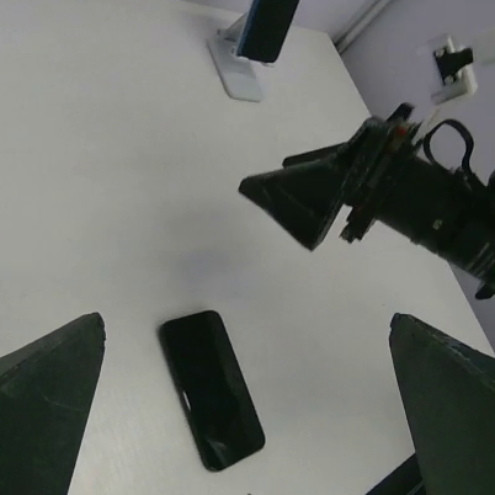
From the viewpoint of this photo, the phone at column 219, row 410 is 45.8 cm away.
